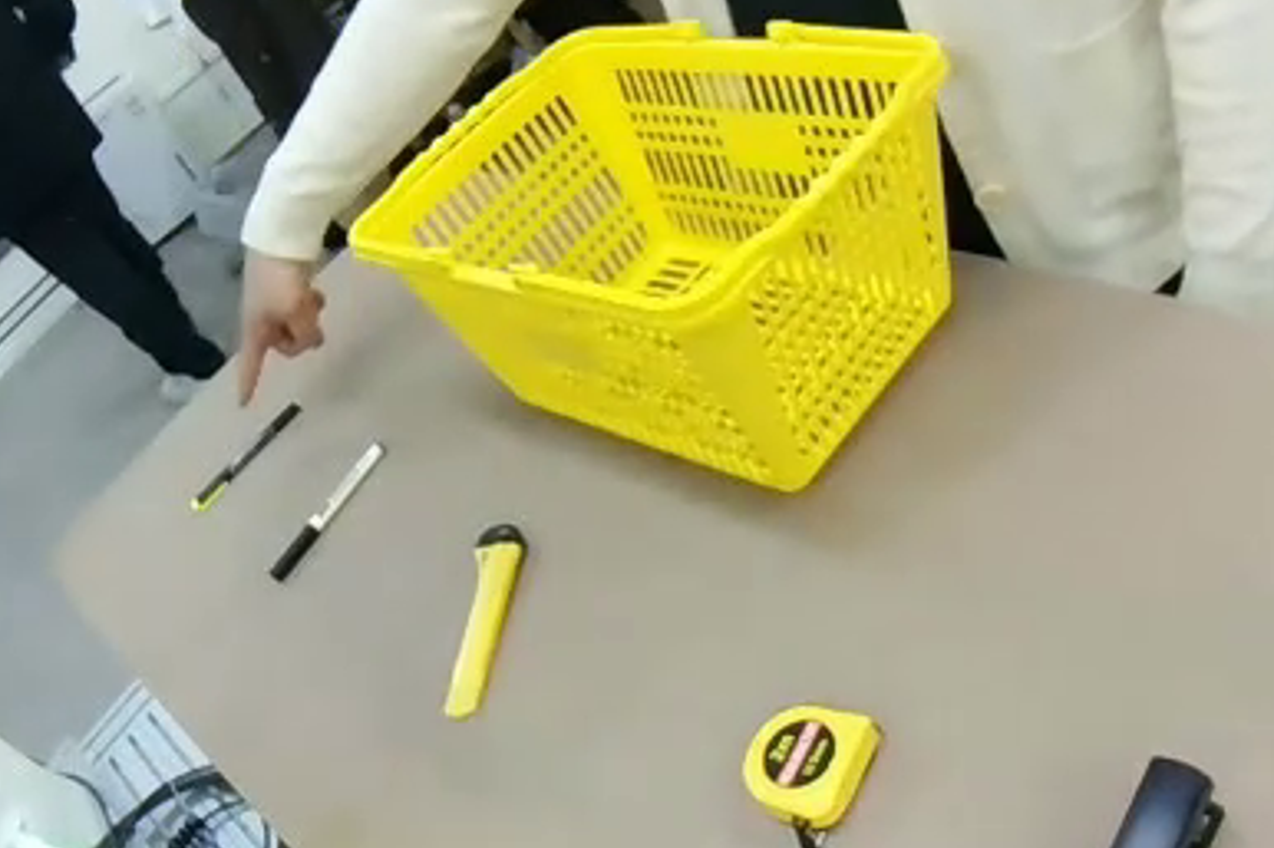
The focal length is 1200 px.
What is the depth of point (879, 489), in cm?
72.7
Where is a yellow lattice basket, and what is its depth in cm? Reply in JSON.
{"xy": [681, 232], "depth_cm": 91.2}
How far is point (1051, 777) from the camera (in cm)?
55.9
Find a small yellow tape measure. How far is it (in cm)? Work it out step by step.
Location: (806, 767)
Edges: (780, 817), (833, 711)
Span in the image = √((833 − 780)² + (817 − 711)²) = 119 px
True span ≈ 5.9 cm
Distance = focal length × true span / span in the image = 1200 × 5.9 / 119 = 59.5 cm
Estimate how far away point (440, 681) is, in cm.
82.5
